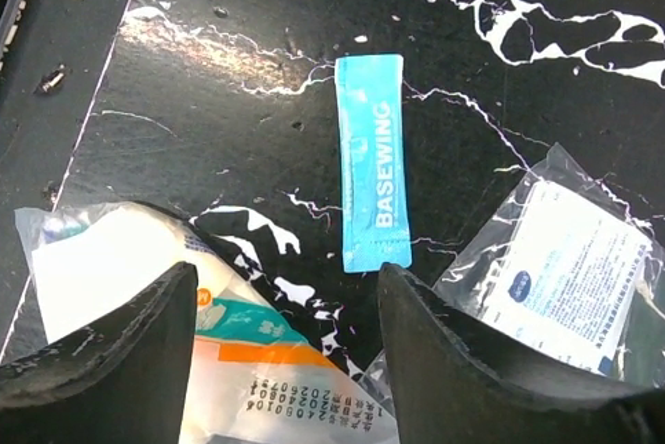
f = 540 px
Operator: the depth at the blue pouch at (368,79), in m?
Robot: The distance from the camera to the blue pouch at (368,79) is 0.192 m.
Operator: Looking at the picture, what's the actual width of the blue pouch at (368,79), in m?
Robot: Edge to edge, the blue pouch at (368,79) spans 0.022 m.
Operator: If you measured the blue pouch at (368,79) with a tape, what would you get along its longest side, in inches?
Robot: The estimate for the length of the blue pouch at (368,79) is 3.0 in.
